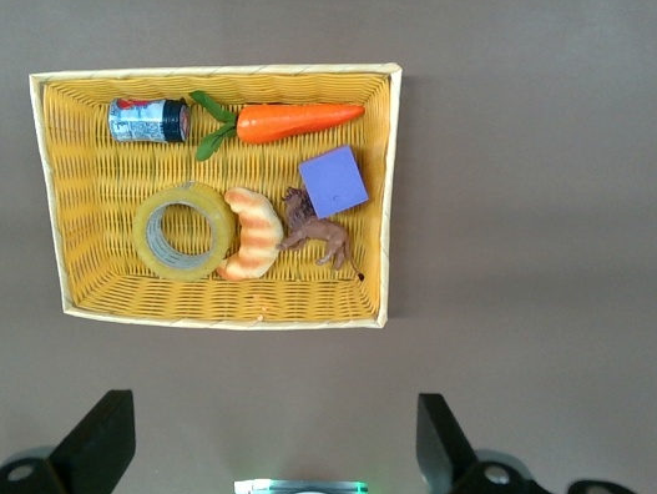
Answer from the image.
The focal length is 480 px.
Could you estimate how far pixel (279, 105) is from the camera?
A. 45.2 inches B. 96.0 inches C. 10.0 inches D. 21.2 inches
D
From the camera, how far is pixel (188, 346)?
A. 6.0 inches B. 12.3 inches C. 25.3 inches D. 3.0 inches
C
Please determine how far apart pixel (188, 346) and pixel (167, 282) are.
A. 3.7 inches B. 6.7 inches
A
